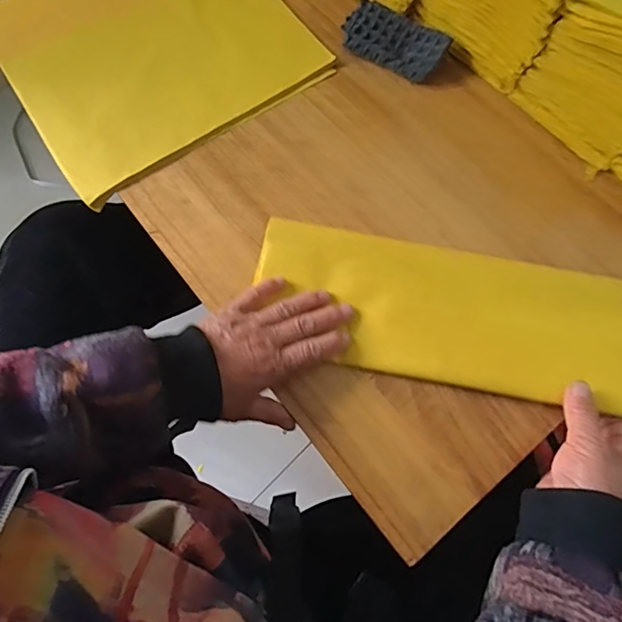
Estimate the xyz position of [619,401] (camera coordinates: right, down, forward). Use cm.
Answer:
(23.6, 6.9, 39.5)

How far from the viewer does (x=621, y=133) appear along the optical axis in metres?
0.446

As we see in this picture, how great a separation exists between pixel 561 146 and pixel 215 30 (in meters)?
0.378

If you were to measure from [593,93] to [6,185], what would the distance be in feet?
3.828

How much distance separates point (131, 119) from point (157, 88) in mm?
45

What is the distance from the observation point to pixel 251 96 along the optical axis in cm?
49.0

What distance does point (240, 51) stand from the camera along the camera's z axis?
19.80 inches

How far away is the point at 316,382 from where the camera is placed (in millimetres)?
410

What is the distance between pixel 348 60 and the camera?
0.508 metres

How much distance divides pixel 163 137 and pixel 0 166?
0.796 m

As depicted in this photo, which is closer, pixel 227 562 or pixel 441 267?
pixel 227 562

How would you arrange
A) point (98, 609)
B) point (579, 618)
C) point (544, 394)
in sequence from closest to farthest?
point (98, 609) → point (579, 618) → point (544, 394)

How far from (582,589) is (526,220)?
0.993ft

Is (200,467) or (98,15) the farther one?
(200,467)

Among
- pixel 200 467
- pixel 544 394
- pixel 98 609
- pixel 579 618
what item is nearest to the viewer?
pixel 98 609

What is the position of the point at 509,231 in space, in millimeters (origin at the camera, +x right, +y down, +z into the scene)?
(187, -76, 470)

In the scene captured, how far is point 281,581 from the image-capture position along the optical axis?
1.355 feet

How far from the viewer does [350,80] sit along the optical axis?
1.648 feet

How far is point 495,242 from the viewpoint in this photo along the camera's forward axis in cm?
46.5

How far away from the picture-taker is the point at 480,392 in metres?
0.417

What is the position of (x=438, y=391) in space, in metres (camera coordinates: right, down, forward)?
(0.105, 0.066, 0.416)

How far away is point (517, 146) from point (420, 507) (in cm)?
35.4

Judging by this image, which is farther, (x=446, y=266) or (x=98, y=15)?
(x=98, y=15)
